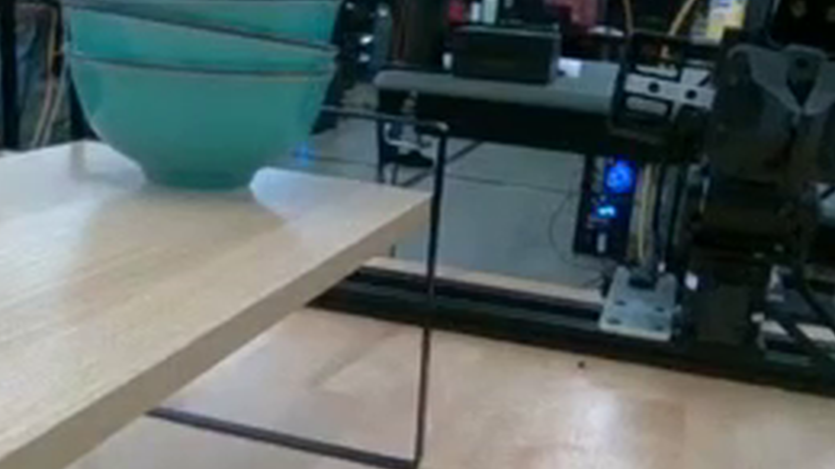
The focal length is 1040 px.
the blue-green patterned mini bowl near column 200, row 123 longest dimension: 9.7 centimetres
